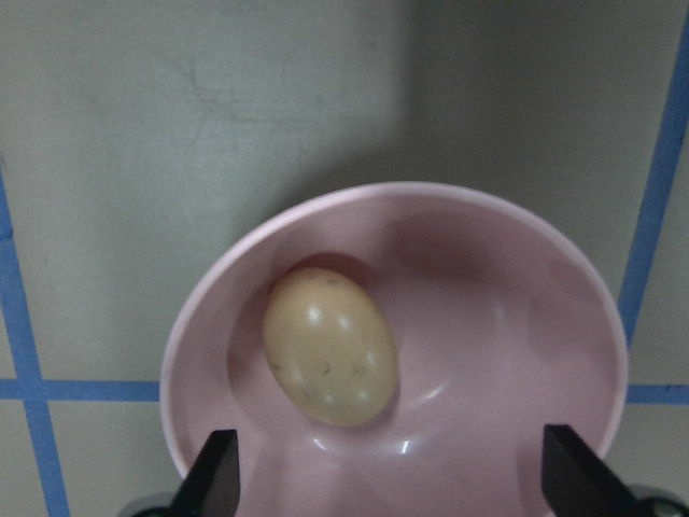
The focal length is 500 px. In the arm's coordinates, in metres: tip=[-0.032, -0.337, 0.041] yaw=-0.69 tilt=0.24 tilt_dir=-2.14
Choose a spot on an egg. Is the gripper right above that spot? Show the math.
Egg: pixel (328, 344)
Going straight down, the gripper lands at: (383, 420)
Gap right in the picture ≈ -0.018 m
Gap up in the picture ≈ 0.031 m
Picture right, in the arm's axes = (cos(yaw), sin(yaw)) = (cos(-0.69), sin(-0.69)) = (0.771, -0.637)
Picture up, in the arm's axes = (-sin(yaw), cos(yaw)) = (0.637, 0.771)
Move = gap right * picture right + gap up * picture up = -0.018 * (0.771, -0.637) + 0.031 * (0.637, 0.771) = (0.006, 0.035) m
Target = tip + move = (-0.032, -0.337) + (0.006, 0.035) = (-0.026, -0.302) m
Length of the move = sqrt(0.006^2 + 0.035^2) = 0.036 m
Lined up (within 0.02 m)? 0.036 >= 0.02, so no
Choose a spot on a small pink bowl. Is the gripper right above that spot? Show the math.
Small pink bowl: pixel (503, 318)
Going straight down, the gripper lands at: (383, 420)
Gap right in the picture ≈ 0.045 m
Gap up in the picture ≈ 0.028 m
Picture right, in the arm's axes = (cos(yaw), sin(yaw)) = (cos(-0.69), sin(-0.69)) = (0.771, -0.637)
Picture up, in the arm's axes = (-sin(yaw), cos(yaw)) = (0.637, 0.771)
Move = gap right * picture right + gap up * picture up = 0.045 * (0.771, -0.637) + 0.028 * (0.637, 0.771) = (0.053, -0.007) m
Target = tip + move = (-0.032, -0.337) + (0.053, -0.007) = (0.021, -0.344) m
Length of the move = sqrt(0.053^2 + (-0.007)^2) = 0.053 m
Lined up (within 0.02 m)? 0.053 >= 0.02, so no
